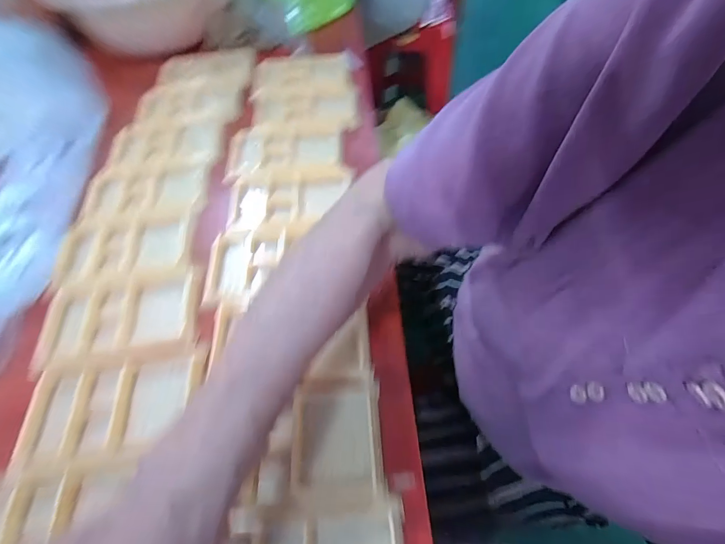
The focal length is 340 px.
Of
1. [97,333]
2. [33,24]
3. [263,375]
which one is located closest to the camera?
[263,375]

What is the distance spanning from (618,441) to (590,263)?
5.12 inches

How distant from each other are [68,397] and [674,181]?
44.9 cm

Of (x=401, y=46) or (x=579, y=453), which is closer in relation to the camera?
(x=579, y=453)

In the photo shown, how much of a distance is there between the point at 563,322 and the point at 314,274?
0.555ft

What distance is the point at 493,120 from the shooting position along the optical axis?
0.18 meters

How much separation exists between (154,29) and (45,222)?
0.35m

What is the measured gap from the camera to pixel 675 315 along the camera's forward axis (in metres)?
0.17

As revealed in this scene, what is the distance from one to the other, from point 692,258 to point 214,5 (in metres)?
0.64

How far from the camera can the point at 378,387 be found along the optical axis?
10.73 inches

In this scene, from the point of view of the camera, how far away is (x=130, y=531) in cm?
16.2

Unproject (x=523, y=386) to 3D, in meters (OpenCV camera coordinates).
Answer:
(0.136, 0.097, 0.290)

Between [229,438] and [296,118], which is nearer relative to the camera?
[229,438]

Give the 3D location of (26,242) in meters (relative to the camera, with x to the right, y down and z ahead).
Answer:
(-0.353, -0.031, 0.359)

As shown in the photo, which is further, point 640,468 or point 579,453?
point 579,453

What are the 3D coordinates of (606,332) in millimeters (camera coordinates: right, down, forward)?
(149, 37, 209)

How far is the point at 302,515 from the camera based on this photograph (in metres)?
0.23

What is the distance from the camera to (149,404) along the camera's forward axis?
0.903ft

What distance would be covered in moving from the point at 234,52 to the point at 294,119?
0.20 meters

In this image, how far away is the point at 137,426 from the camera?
265 mm

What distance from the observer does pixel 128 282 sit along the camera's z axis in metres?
0.34

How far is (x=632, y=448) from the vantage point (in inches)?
8.77

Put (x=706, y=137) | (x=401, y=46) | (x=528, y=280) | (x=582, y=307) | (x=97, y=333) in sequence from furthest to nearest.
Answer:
(x=401, y=46), (x=97, y=333), (x=528, y=280), (x=582, y=307), (x=706, y=137)
